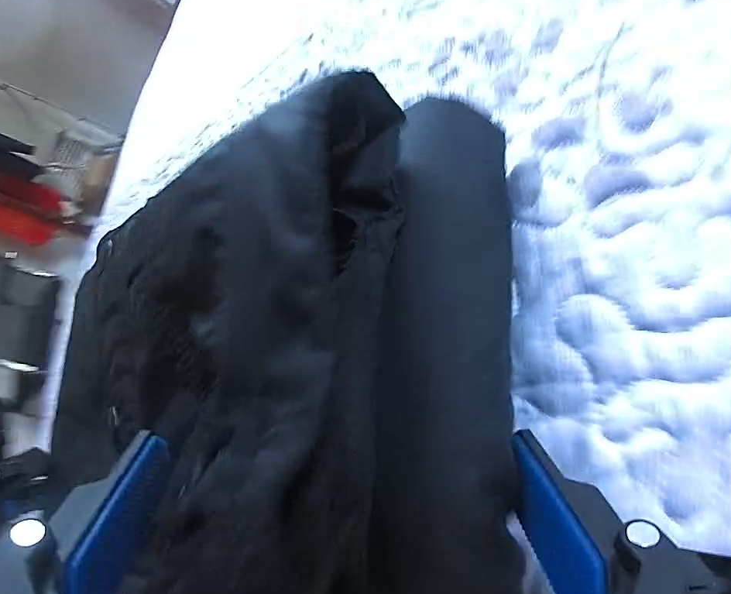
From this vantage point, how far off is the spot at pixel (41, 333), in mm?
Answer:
1665 mm
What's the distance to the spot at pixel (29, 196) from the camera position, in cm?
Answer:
180.1 cm
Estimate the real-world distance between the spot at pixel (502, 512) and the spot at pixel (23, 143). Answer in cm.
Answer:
231.0 cm
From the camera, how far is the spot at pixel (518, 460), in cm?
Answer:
10.7 cm
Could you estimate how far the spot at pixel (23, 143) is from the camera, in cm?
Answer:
164.1 cm
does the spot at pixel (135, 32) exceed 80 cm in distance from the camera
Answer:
yes
